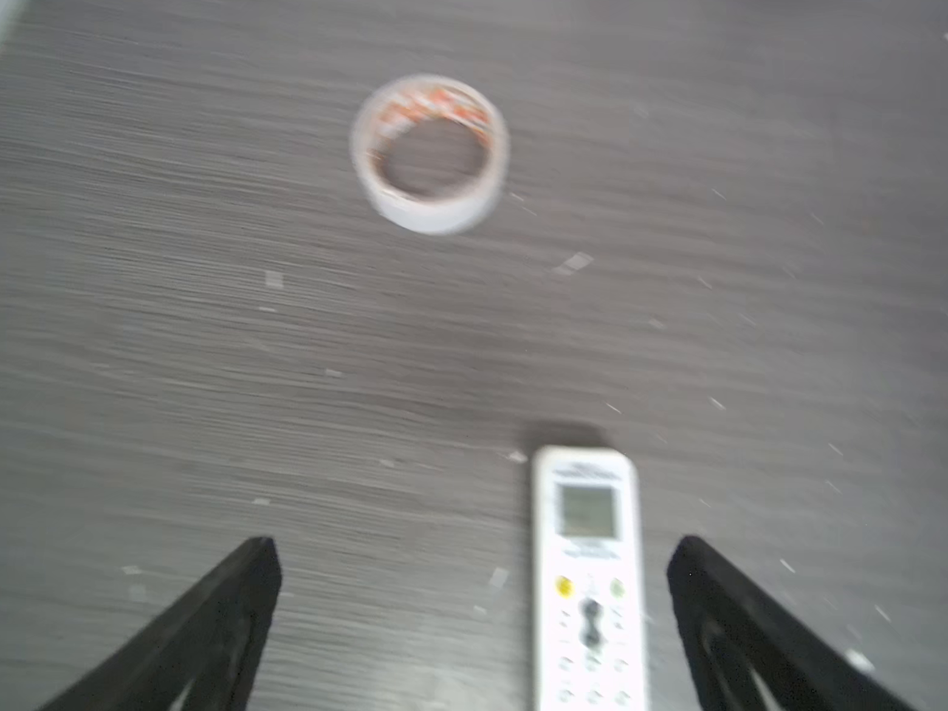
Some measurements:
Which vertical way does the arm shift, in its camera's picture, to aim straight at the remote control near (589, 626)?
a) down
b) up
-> a
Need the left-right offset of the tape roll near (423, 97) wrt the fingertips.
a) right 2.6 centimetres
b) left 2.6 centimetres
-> b
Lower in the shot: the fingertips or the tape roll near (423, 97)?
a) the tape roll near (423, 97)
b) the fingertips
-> b
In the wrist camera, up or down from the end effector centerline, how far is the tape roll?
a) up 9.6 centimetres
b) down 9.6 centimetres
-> a
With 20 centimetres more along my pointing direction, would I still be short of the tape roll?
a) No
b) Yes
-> b
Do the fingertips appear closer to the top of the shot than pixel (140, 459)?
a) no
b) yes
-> a
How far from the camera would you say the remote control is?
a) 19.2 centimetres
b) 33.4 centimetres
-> a
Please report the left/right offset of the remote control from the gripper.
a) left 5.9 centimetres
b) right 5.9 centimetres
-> b
